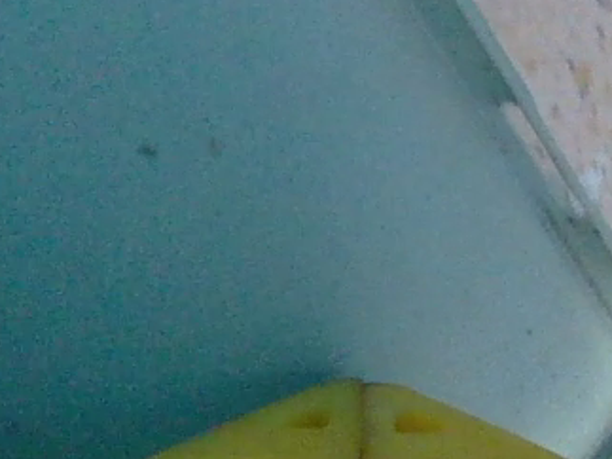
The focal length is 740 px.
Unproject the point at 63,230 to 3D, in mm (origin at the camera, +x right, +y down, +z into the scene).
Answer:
(-26, 0, 82)

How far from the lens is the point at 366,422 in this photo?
0.264 feet

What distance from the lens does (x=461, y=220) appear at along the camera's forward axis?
4.06 inches

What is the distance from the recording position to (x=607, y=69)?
4.23 inches

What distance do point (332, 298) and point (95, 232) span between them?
0.031 meters

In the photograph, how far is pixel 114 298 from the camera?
8.6 cm

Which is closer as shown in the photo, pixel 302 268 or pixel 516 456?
pixel 516 456

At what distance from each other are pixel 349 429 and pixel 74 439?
0.106 feet

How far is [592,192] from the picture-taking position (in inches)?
4.40

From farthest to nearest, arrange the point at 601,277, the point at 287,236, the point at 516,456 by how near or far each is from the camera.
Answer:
the point at 601,277
the point at 287,236
the point at 516,456

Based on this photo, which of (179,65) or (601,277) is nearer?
(179,65)

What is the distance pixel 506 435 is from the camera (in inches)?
3.03

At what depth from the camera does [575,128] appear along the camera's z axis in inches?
4.23

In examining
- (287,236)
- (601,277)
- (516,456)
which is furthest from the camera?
(601,277)

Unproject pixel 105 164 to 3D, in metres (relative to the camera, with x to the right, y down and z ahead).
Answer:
(-0.022, -0.007, 0.082)

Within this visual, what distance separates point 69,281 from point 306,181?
30 mm

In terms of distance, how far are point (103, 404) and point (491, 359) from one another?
0.183 feet

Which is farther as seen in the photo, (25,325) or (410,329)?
(410,329)

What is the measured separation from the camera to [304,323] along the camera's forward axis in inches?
3.78

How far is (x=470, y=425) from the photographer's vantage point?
7.9 cm

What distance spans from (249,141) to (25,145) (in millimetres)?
25

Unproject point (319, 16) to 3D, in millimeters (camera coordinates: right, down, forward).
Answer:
(2, -26, 88)
